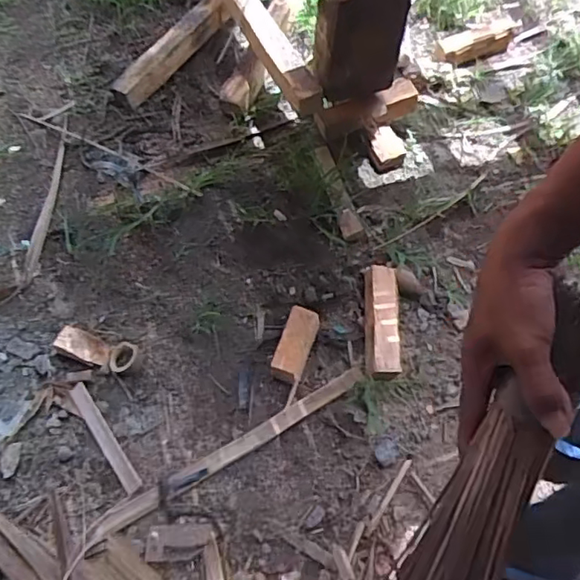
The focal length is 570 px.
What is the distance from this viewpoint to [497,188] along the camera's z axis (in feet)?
3.574

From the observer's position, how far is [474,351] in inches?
16.18

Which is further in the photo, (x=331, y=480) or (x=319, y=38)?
(x=319, y=38)

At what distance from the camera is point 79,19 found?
1.321 m

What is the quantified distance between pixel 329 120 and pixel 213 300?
0.433 m

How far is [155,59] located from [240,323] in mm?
645

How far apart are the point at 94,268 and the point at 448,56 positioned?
86.4 cm

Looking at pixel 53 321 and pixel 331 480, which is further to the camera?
pixel 53 321

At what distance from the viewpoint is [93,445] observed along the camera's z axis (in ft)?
2.763

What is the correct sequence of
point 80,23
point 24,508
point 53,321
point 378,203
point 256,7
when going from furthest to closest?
point 80,23 → point 256,7 → point 378,203 → point 53,321 → point 24,508

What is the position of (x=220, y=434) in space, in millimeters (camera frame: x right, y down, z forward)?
(-103, 215, 843)

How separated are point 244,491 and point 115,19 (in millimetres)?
1091

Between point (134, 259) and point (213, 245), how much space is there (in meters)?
0.142

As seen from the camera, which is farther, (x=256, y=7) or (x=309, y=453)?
(x=256, y=7)

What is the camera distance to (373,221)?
1.024 meters

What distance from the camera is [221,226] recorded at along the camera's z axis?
3.447 ft

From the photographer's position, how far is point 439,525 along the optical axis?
16.21 inches

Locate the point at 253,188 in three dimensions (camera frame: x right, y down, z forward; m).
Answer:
(-0.070, -0.194, 1.085)

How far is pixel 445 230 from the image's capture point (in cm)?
102.6

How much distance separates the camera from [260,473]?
0.820 m

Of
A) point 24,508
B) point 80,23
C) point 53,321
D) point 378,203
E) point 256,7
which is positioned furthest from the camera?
point 80,23

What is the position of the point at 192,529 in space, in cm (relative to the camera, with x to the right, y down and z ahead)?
(-13.1, 32.3, 76.4)

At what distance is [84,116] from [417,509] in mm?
982
